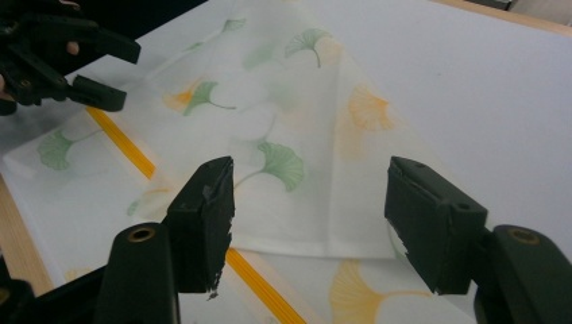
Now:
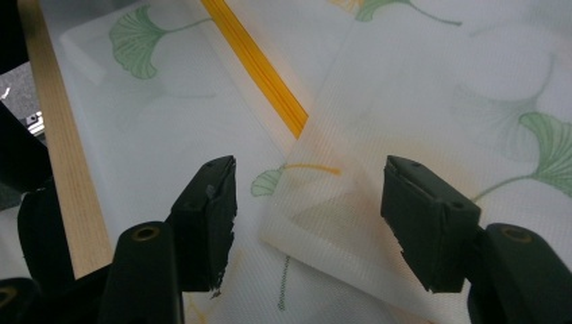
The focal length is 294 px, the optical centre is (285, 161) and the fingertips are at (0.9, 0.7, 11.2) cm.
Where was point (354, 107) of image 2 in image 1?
[179, 158]
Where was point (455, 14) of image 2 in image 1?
[233, 103]
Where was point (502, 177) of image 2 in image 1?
[249, 175]
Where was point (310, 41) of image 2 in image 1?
[159, 130]
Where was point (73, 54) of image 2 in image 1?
[12, 165]
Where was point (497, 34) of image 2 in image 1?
[252, 109]
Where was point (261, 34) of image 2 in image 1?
[131, 132]
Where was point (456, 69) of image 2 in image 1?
[232, 130]
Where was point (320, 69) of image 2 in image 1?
[163, 143]
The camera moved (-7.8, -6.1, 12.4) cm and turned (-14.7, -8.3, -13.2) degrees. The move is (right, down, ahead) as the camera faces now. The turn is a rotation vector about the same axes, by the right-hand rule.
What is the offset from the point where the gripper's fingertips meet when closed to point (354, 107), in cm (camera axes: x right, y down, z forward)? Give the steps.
In image 1: (179, 158)
Lens distortion: small
Without the rotation = (179, 158) rotated by (14.7, 8.3, 13.2) degrees = (233, 63)
Disparity in x = 233 - 354 = -121 px
Pixels from centre = 233 - 285 = -52 px
Depth = (focal length × move right - pixels from centre × move ahead) / disparity = (294 × (-7.8) - (-52) × 12.4) / (-121) = (-2293.2 - (-644.8)) / (-121) = -1648.4 / (-121) = 13.6 cm
Right of the camera = (x - centre x) × depth / focal length = (354 - 285) × 13.6 / 294 = 3.2 cm
Down from the camera = (y - centre y) × depth / focal length = (107 - 161) × 13.6 / 294 = -2.5 cm
Offset = (right, down, depth) - fingertips = (3.2, -2.5, 13.6) - (0.9, 0.7, 11.2) = (2.3, -3.2, 2.4) cm
Between the fingers? no
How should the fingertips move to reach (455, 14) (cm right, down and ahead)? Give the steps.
In image 1: (233, 103)
Lens distortion: small
Without the rotation = (233, 103) rotated by (14.7, 8.3, 13.2) degrees = (298, 14)
Disparity in x = 298 - 455 = -157 px
Pixels from centre = 298 - 285 = 13 px
Depth = (focal length × move right - pixels from centre × move ahead) / disparity = (294 × (-7.8) - 13 × 12.4) / (-157) = (-2293.2 - 161.2) / (-157) = -2454.4 / (-157) = 15.6 cm
Right of the camera = (x - centre x) × depth / focal length = (455 - 285) × 15.6 / 294 = 9.0 cm
Down from the camera = (y - centre y) × depth / focal length = (14 - 161) × 15.6 / 294 = -7.8 cm
Offset = (right, down, depth) - fingertips = (9.0, -7.8, 15.6) - (0.9, 0.7, 11.2) = (8.1, -8.5, 4.4) cm
Between the fingers? no
